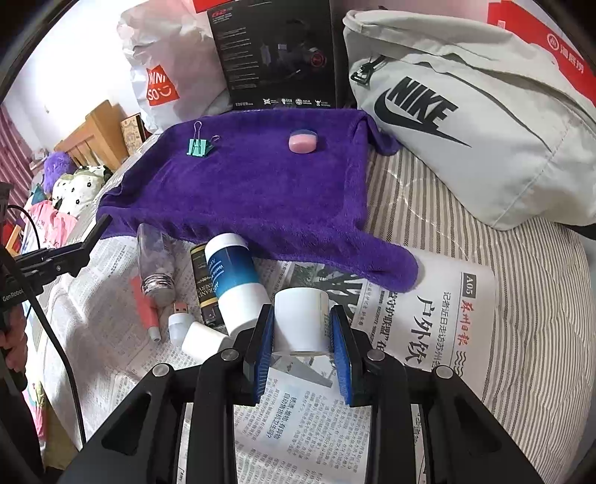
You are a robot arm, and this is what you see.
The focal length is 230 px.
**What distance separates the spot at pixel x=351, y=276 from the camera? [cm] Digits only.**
17.4

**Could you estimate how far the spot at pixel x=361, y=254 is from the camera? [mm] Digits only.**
151

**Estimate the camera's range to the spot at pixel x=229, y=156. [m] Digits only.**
0.277

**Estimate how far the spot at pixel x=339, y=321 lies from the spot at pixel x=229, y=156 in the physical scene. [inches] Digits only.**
10.5

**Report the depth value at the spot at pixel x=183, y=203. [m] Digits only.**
0.240

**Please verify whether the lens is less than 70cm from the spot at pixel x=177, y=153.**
yes

